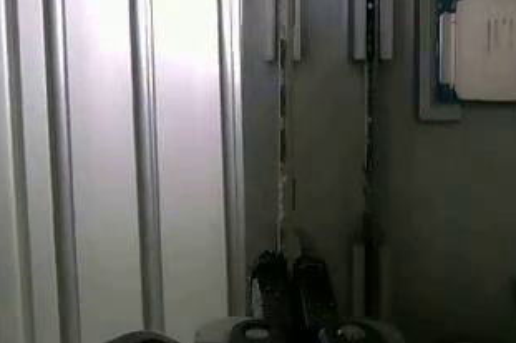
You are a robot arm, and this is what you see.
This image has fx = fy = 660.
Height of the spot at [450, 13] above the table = 1.8 centimetres.
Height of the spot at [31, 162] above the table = 0.0 centimetres.
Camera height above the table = 28.9 centimetres.
